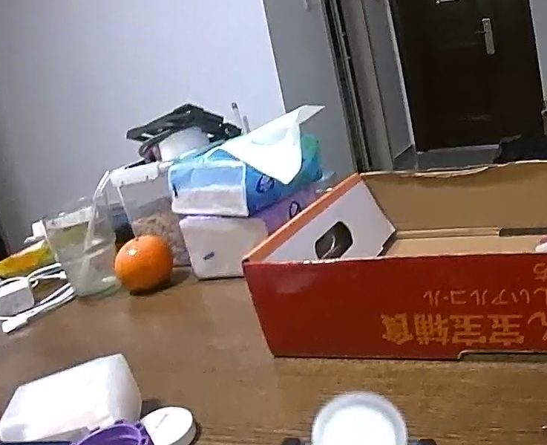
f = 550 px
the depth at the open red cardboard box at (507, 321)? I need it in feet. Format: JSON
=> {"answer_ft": 0.9}
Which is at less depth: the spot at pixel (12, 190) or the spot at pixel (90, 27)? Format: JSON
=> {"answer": "spot at pixel (90, 27)"}
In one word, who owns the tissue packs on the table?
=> Unknown
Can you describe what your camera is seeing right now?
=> I see a brown tabletop with an open red cardboard box on the right and a cluster of items on the left, including an orange fruit, a glass, tissue packs and white cables. Some white and purple objects sit along the near edge of the table. Behind the table there is a pale wall and a dark door.
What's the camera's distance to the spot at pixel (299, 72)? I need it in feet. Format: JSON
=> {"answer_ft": 10.1}
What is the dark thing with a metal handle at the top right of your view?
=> A door
